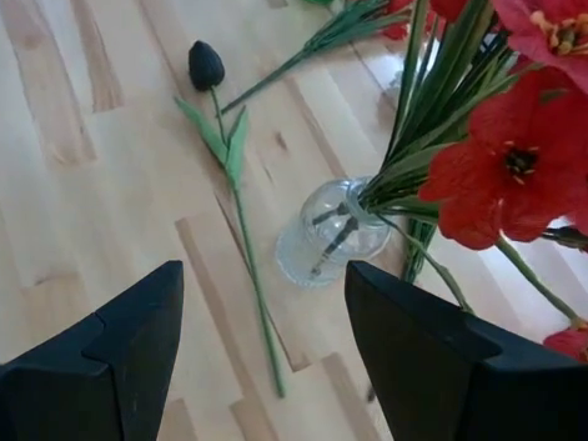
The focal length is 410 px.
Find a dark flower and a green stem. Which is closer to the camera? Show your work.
Dark flower: pixel (206, 68), depth ≈ 39.3 cm
Green stem: pixel (265, 315), depth ≈ 33.9 cm
Compare the depths: 33.9 < 39.3
Answer: green stem
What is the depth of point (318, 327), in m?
0.343
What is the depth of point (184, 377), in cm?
31.2
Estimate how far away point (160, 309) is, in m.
0.078
